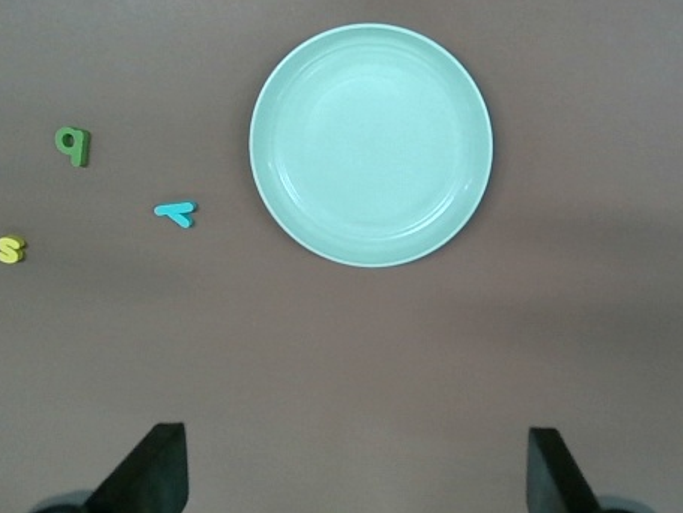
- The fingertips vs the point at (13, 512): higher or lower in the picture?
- Higher.
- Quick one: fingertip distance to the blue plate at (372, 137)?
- 355 mm.
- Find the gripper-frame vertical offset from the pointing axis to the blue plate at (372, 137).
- Up by 98 mm.
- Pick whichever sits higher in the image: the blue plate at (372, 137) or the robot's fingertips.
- The blue plate at (372, 137).
